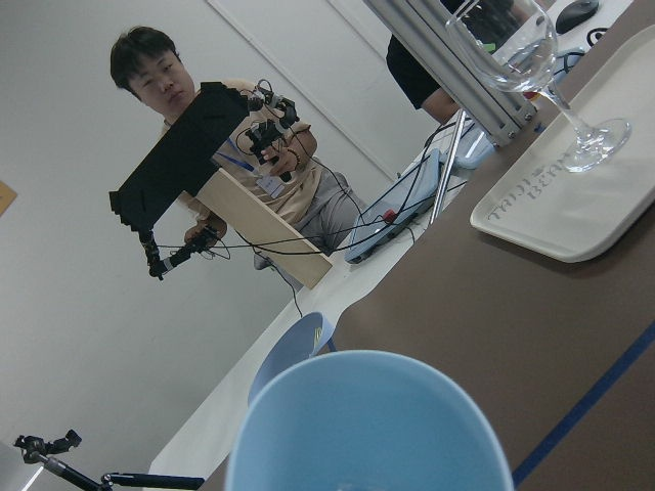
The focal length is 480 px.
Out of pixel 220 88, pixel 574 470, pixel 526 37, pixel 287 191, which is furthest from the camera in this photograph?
pixel 287 191

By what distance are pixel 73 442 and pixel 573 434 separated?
96.4 cm

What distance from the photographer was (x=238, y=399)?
1165 mm

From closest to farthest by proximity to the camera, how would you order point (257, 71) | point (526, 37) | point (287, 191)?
point (526, 37) < point (287, 191) < point (257, 71)

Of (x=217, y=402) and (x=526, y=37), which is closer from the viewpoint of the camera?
(x=526, y=37)

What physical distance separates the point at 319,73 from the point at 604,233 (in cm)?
225.6

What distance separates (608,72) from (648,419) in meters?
0.450

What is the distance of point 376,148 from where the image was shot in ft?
8.437

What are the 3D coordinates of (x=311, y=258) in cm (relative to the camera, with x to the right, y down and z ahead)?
(-4.4, 2.7, 127.4)

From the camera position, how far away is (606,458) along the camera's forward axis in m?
0.269

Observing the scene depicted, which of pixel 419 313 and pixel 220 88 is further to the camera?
pixel 220 88

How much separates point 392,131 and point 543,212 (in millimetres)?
2178

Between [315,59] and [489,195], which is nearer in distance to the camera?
[489,195]

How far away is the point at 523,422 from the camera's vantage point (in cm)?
33.0

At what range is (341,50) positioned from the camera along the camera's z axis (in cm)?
243.8

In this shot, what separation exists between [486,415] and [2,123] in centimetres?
257.9

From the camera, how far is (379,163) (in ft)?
8.498

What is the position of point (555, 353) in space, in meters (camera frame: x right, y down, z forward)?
(0.167, 0.077, 0.349)

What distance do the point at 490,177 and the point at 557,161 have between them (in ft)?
0.360

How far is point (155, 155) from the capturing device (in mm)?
1156

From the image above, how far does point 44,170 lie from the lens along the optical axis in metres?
2.288

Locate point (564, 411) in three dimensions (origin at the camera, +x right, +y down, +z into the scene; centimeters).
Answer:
(15.5, 10.7, 31.1)

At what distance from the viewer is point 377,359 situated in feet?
0.691
